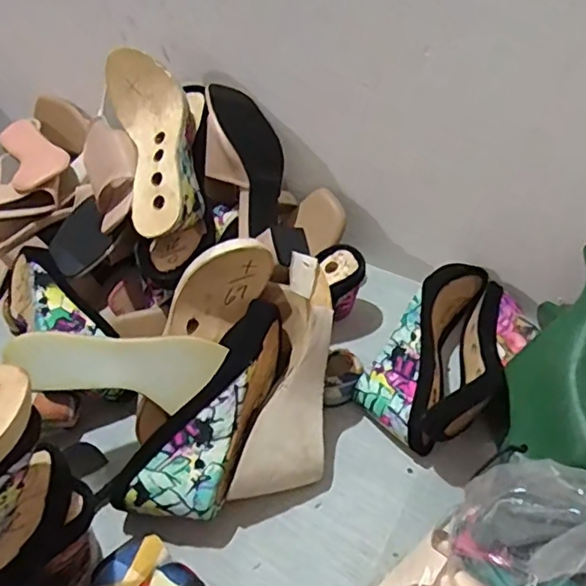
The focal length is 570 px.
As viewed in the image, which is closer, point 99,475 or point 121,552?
point 121,552

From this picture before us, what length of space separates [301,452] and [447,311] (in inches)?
9.90

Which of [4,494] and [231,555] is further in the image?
[231,555]

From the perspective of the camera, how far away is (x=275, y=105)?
656 mm

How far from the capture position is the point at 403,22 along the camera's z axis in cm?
54.5

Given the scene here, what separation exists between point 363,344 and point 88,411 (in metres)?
0.314

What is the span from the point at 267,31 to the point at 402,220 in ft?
0.844

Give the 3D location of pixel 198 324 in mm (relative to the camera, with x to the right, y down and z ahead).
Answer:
(-99, 33, 592)

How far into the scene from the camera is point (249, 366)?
525 mm

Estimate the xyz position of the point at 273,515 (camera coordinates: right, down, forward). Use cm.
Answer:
(-1.9, 21.0, 53.5)

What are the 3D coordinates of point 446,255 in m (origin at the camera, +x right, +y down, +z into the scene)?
(0.180, -0.044, 0.665)

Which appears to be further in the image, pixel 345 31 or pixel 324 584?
pixel 345 31

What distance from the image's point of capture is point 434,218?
649mm

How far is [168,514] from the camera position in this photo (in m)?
0.509

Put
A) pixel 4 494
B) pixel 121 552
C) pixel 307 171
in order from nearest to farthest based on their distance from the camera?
pixel 4 494
pixel 121 552
pixel 307 171

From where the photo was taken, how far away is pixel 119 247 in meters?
0.692

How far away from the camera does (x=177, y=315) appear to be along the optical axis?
57.9 cm

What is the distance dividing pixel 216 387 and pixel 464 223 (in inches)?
13.09

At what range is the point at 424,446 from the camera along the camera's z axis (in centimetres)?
55.6

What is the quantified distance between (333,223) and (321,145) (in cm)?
9.6

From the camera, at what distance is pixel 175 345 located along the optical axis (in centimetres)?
57.6

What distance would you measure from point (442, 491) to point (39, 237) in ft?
1.805

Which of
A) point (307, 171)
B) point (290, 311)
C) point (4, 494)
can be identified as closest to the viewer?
point (4, 494)
